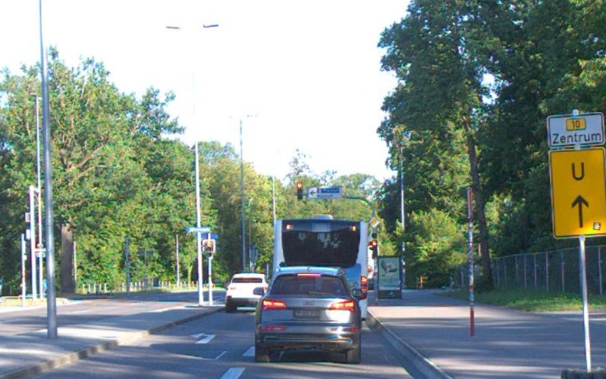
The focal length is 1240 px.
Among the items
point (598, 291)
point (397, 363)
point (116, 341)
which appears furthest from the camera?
point (598, 291)

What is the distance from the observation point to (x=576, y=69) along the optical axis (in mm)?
53283

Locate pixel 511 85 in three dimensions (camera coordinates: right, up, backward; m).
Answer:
(11.51, 5.47, -68.76)

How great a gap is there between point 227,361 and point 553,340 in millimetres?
6216

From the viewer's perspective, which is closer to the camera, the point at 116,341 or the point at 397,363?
the point at 397,363

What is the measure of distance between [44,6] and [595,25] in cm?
2746

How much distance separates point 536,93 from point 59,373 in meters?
50.0

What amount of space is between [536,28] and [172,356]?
36.1 m

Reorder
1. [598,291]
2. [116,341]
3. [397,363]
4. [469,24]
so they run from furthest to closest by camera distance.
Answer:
[469,24]
[598,291]
[116,341]
[397,363]

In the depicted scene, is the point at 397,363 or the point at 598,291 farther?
the point at 598,291

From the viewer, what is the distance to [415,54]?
67636 millimetres

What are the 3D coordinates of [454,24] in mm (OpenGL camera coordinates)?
(7792, 8038, -64173)

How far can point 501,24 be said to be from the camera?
6546 cm

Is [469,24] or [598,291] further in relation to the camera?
[469,24]

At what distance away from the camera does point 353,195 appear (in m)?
62.6

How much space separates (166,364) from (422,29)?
165ft

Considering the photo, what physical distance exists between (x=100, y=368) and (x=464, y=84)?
150 feet

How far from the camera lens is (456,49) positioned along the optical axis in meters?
66.4

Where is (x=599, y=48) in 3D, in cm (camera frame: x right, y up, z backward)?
(1265, 571, -5306)

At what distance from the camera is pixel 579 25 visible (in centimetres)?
4826

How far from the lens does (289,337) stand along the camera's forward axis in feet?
68.7

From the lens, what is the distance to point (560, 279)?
2143 inches

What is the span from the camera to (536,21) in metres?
54.7
